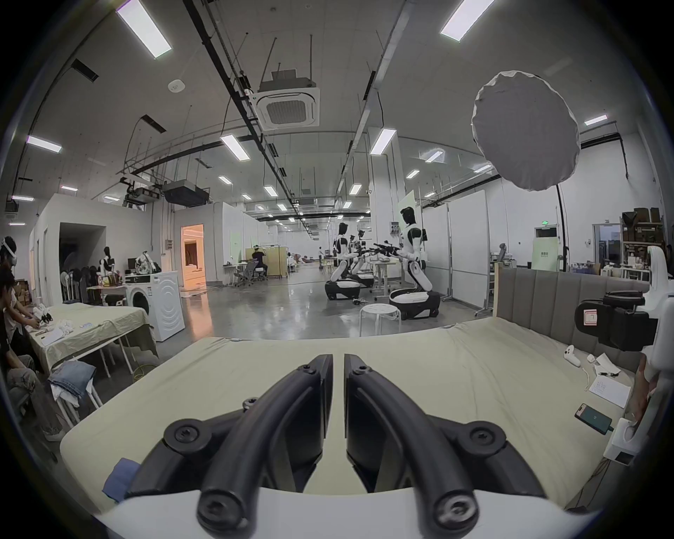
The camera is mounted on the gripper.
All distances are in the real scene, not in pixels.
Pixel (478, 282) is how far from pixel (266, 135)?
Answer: 7.511 m
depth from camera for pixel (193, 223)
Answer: 6.255 m
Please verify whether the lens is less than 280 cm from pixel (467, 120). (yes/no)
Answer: no
